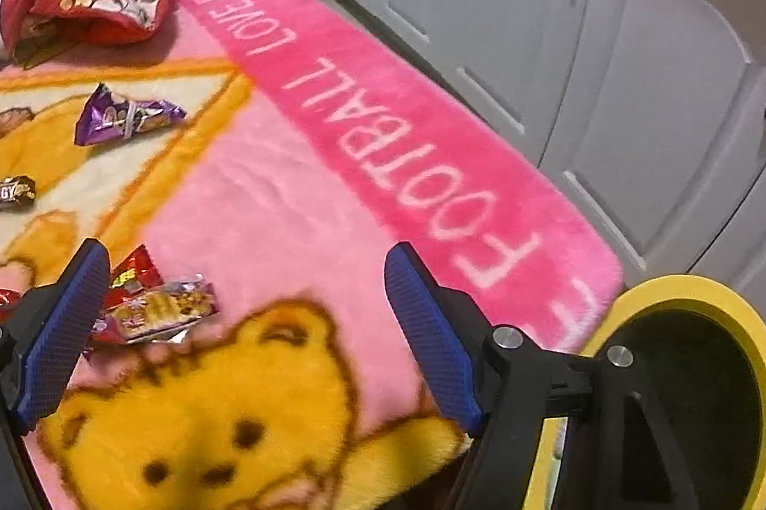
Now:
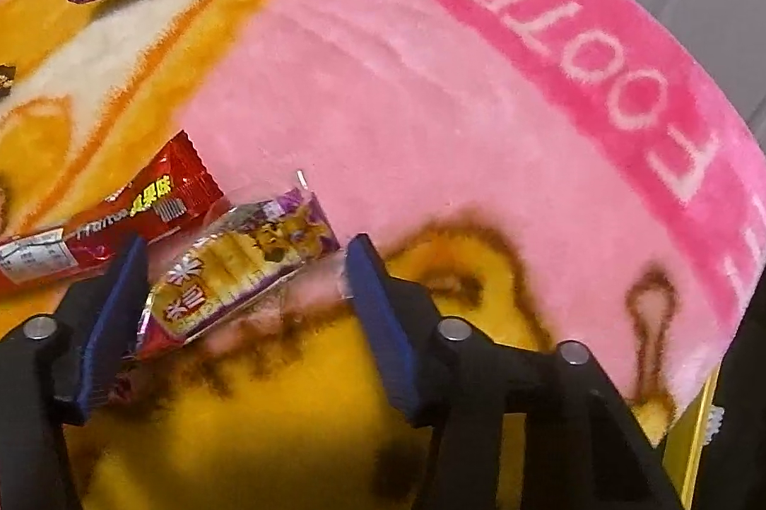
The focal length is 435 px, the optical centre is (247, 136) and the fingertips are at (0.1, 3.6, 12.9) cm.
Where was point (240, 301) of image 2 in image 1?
[164, 329]
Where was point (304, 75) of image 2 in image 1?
[218, 206]
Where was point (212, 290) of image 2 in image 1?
[149, 319]
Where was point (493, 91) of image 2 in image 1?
[338, 218]
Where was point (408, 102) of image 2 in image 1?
[279, 225]
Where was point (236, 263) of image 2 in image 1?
[164, 309]
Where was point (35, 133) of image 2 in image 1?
[52, 233]
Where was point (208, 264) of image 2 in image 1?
[149, 305]
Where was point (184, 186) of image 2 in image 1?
[142, 274]
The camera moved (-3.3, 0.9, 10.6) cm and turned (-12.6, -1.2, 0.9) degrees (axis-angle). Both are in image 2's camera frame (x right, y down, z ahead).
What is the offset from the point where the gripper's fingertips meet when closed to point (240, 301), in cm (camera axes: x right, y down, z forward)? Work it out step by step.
Same point in image 1: (164, 329)
Lens distortion: too large to triangulate
Depth ≈ 11.3 cm
Right of the camera ≈ -0.2 cm
Down from the camera ≈ 4.5 cm
Offset = (right, down, depth) - fingertips = (-0.2, 4.5, 11.3) - (0.1, 3.6, 12.9) = (-0.3, 0.9, -1.6) cm
Would closing now pinch that exact spot? yes
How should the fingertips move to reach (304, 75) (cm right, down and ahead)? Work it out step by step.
Same point in image 1: (218, 206)
Lens distortion: small
With the camera's turn undone = (218, 206) rotated by (12.6, 1.2, -0.9) degrees = (228, 110)
Shift in x = 228 - 304 = -76 px
Pixels from centre = 228 - 247 = -19 px
Depth = (focal length · move right - pixels from centre · move ahead) / shift = (435 · (-3.3) - (-19) · 10.6) / (-76) = (-1435.5 - (-201.4)) / (-76) = -1234.1 / (-76) = 16.2 cm
Right of the camera = (x - centre x) · depth / focal length = (304 - 247) · 16.2 / 435 = 2.1 cm
Down from the camera = (y - centre y) · depth / focal length = (75 - 136) · 16.2 / 435 = -2.3 cm
Offset = (right, down, depth) - fingertips = (2.1, -2.3, 16.2) - (0.1, 3.6, 12.9) = (2.0, -5.9, 3.3) cm
Would closing now pinch that exact spot? no
